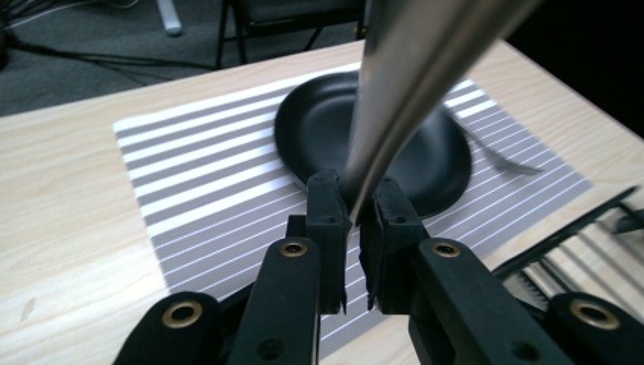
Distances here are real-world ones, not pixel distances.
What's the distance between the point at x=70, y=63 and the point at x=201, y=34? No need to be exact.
approx 54 centimetres
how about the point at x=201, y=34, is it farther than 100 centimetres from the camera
yes
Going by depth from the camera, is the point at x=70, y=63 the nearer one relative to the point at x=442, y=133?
no
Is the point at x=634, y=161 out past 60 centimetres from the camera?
no
